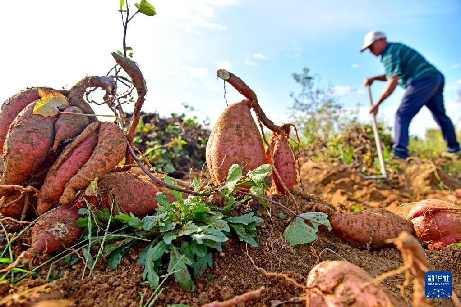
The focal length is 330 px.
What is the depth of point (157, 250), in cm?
49.7
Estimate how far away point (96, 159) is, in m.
0.555
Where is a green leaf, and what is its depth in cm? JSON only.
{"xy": [150, 262], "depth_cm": 48.7}
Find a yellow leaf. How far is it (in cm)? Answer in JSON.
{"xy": [50, 103], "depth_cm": 58.3}
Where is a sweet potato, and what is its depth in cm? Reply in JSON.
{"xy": [369, 227], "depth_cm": 64.8}
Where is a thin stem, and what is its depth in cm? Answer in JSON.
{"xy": [271, 201], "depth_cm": 56.8}
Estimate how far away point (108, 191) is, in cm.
57.9
